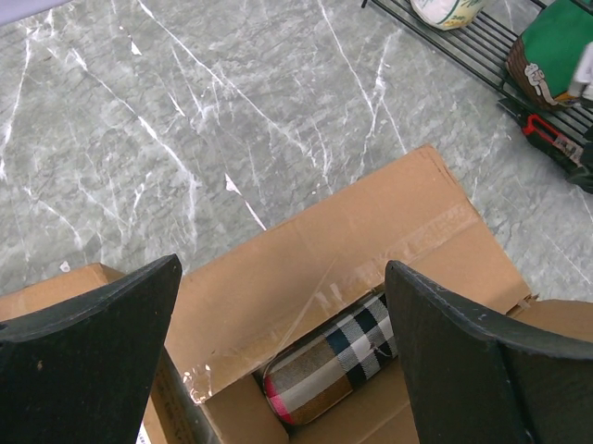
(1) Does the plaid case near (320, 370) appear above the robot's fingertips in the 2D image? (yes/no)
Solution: No.
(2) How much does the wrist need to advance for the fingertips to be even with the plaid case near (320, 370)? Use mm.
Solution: 21 millimeters or so.
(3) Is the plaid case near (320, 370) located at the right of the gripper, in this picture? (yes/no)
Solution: yes
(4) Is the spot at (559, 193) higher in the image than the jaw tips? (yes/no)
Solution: Yes.
